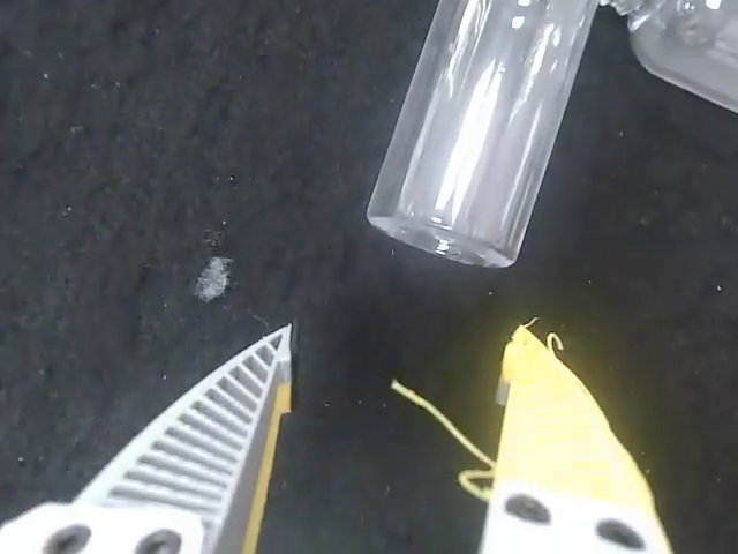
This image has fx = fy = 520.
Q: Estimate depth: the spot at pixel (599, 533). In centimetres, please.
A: approximately 7.2 centimetres
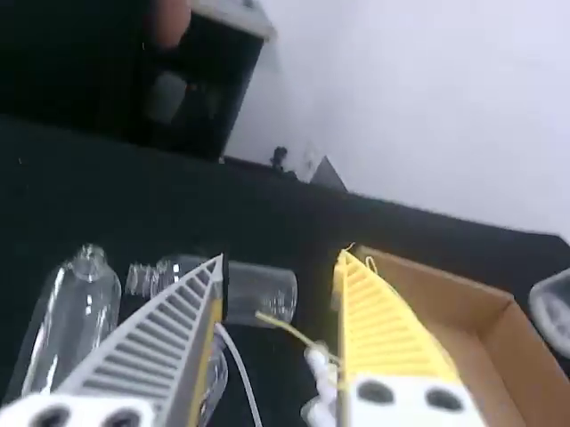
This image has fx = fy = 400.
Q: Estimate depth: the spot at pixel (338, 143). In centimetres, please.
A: approximately 136.2 centimetres
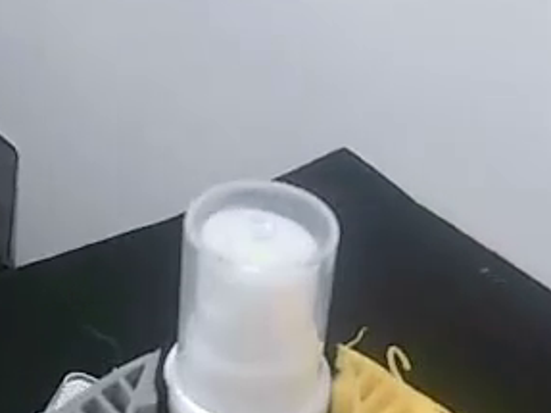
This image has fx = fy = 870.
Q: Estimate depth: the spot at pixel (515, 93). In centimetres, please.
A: approximately 65.2 centimetres
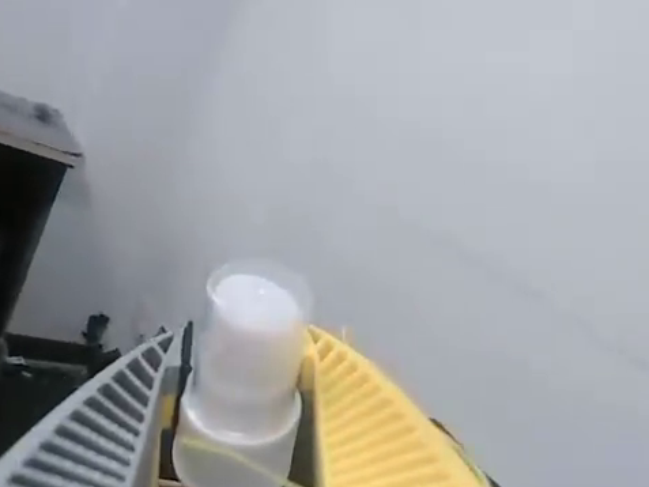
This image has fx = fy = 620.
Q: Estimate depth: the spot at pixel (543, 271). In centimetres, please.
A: approximately 63.7 centimetres
